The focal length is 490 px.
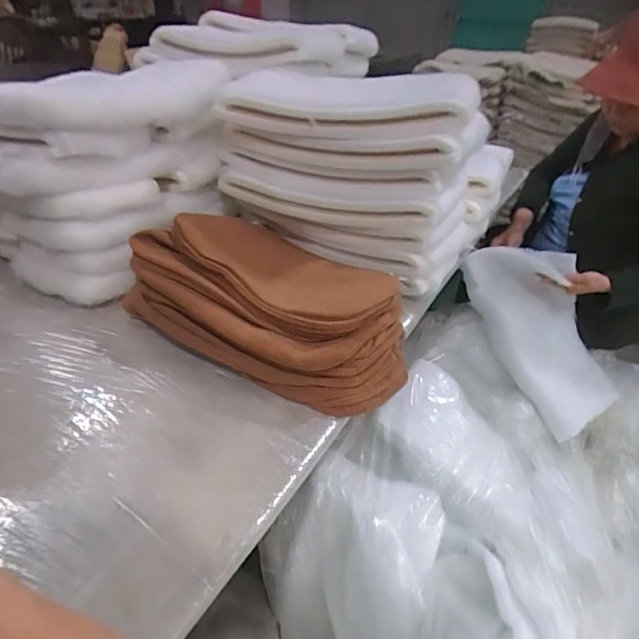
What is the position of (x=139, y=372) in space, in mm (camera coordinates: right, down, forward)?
(-289, 85, 780)

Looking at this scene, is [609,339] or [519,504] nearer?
[519,504]

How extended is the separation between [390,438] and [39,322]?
0.696 m

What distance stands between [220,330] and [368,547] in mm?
471

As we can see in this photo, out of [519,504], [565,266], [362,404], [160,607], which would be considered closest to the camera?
[160,607]

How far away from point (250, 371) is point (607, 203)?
112.8 centimetres

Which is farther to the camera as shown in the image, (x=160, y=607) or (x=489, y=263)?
(x=489, y=263)

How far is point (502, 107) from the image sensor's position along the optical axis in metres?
2.243

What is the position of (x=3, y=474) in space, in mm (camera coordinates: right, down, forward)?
(-402, 196, 617)

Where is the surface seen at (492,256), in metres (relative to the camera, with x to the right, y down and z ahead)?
(0.436, -0.158, 1.224)

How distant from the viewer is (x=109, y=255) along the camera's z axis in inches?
35.45

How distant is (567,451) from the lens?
1.240 meters

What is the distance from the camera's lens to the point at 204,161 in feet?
3.219

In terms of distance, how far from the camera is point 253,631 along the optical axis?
117.5 cm

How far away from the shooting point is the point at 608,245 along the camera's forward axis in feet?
4.475

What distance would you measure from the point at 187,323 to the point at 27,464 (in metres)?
0.290

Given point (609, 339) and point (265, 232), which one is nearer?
point (265, 232)

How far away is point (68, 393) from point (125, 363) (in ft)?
0.324

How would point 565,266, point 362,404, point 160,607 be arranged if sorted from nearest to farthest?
point 160,607 < point 362,404 < point 565,266

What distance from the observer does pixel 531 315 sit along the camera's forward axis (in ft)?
4.329

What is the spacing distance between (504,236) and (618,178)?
309mm

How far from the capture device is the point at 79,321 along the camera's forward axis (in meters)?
0.879

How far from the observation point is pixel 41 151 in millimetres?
773
